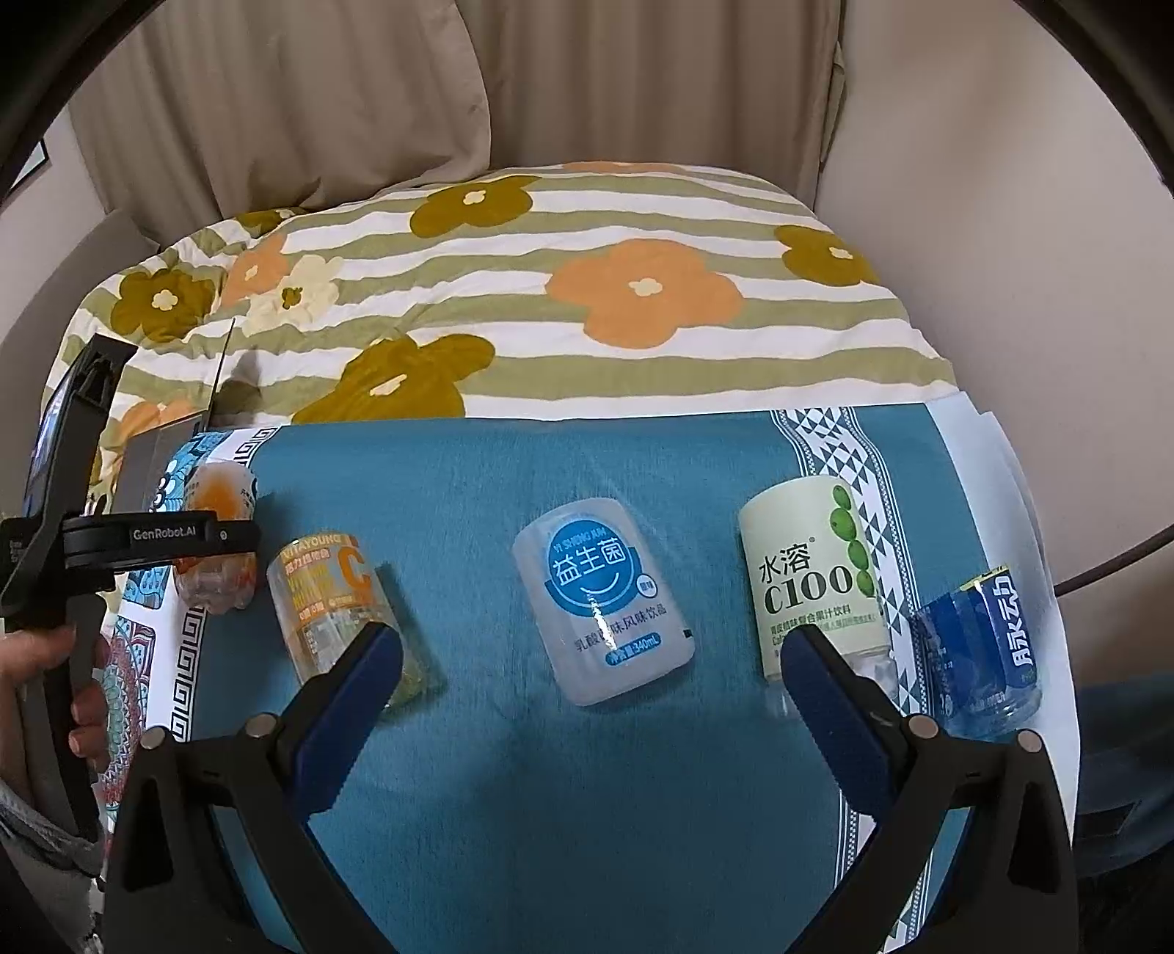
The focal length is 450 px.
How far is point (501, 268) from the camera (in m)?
0.662
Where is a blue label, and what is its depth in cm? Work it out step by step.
Pixel: (593, 568)
Opposite edges: (590, 616), (597, 521)
Size in the image = √((597 - 590)² + (616 - 521)²) = 95 px
Real size ≈ 3.8 cm
Distance = focal length · real size / size in the image = 450 · 3.8 / 95 = 18.0 cm
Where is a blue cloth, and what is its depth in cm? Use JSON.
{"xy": [499, 816], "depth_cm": 17.4}
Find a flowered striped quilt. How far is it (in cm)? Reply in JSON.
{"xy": [580, 289], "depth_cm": 63.0}
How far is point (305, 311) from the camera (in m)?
0.673
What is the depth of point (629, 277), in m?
0.640
